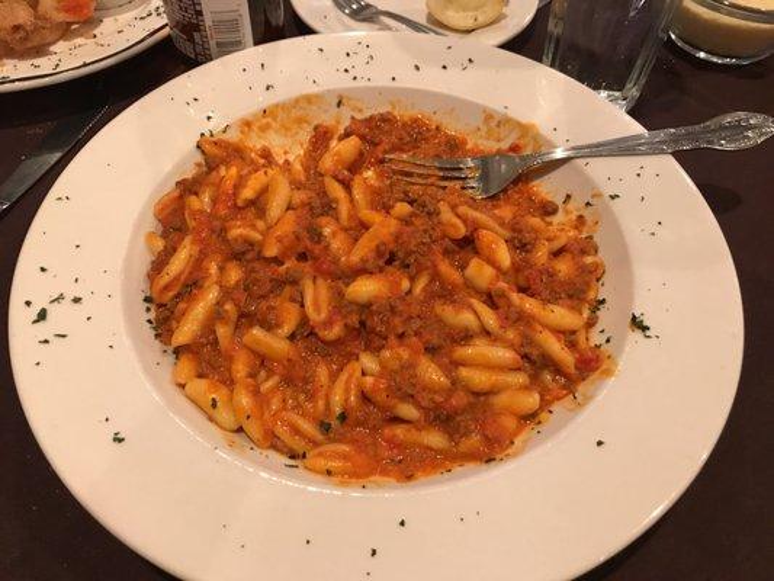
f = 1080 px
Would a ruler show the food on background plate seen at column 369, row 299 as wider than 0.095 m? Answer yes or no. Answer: yes
